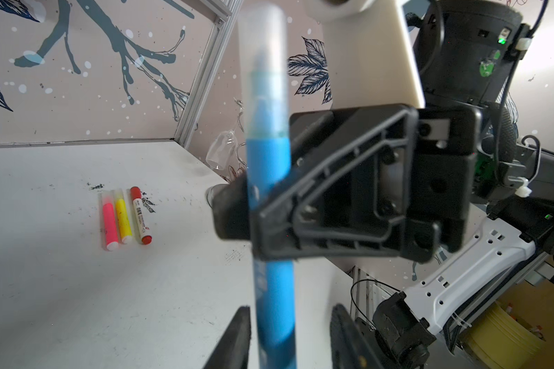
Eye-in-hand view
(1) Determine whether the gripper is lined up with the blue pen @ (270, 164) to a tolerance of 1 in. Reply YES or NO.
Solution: NO
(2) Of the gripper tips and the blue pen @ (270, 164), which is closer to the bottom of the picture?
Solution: the gripper tips
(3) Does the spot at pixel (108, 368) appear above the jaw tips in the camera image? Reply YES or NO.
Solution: NO
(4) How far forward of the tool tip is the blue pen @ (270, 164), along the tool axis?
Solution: 0.2 in
